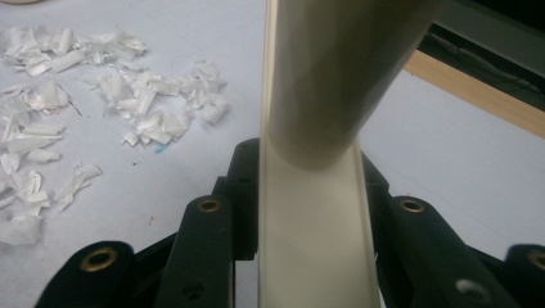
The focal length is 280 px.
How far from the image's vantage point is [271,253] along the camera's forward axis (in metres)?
0.069

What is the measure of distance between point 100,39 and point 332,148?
31.5cm

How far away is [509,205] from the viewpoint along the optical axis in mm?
240

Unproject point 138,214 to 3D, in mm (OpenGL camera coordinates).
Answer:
(-92, -42, -191)

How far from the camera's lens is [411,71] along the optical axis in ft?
1.191

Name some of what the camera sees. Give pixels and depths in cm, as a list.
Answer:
- scraps (44, 130): 21.9 cm

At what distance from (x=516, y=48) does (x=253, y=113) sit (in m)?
1.568

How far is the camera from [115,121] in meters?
0.234

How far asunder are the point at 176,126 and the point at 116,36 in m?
0.147

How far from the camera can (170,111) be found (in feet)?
0.815

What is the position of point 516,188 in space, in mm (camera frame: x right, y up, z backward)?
(222, -31, -252)

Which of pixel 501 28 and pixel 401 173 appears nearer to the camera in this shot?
pixel 401 173

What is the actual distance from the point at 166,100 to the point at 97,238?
0.424 feet

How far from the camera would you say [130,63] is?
0.912 feet

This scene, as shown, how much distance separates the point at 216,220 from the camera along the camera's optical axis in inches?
2.66

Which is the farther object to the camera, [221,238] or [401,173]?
[401,173]

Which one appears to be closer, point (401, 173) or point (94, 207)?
point (94, 207)

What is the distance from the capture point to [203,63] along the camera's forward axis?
293 mm
